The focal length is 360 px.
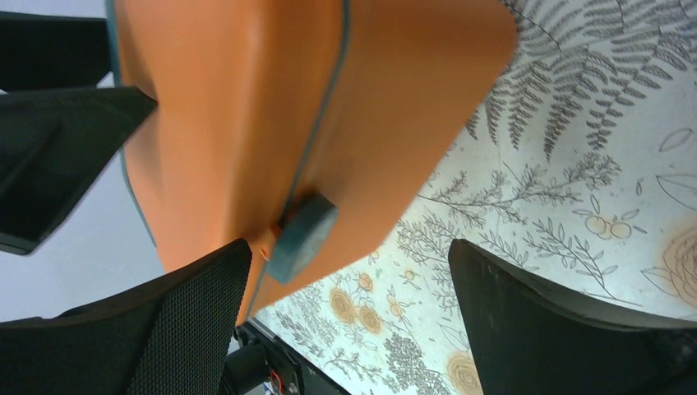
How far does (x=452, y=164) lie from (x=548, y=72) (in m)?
0.076

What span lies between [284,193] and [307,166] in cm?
1.5

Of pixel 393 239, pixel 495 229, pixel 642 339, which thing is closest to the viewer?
pixel 642 339

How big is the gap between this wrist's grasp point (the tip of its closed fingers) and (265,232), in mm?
37

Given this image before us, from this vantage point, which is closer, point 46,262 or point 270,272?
point 270,272

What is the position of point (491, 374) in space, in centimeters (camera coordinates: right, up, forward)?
(4.2, -5.2, 10.7)

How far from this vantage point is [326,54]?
0.336 ft

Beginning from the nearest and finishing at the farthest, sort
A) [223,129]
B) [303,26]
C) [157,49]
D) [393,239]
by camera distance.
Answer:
1. [303,26]
2. [223,129]
3. [157,49]
4. [393,239]

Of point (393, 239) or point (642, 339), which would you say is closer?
point (642, 339)

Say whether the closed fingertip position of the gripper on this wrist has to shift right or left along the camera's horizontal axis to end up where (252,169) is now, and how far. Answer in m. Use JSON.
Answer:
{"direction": "left", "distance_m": 0.034}

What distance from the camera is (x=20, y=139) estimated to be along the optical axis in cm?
13.8

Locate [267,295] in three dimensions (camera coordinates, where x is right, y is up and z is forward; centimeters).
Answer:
(-4.6, -5.1, 19.5)

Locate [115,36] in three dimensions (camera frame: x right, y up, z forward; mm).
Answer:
(-123, 86, 182)

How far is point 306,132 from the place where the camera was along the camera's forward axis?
124 mm

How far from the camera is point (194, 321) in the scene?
0.097m

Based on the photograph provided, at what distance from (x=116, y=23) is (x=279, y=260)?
0.143 metres

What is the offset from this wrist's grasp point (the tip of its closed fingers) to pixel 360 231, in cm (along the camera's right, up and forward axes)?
(0.7, -0.2, 9.1)

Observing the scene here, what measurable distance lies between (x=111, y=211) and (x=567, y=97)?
2.375 feet

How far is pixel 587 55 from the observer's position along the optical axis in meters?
0.164

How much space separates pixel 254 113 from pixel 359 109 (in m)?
0.043

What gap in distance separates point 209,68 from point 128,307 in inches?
2.91

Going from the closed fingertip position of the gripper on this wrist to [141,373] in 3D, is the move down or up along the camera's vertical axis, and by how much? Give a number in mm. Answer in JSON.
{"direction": "down", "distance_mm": 17}

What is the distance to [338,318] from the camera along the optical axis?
14.99 inches

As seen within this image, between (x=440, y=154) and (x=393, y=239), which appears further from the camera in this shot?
(x=393, y=239)

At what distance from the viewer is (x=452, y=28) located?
142mm

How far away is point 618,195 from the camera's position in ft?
0.552

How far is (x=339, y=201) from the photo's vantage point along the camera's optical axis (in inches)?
7.13
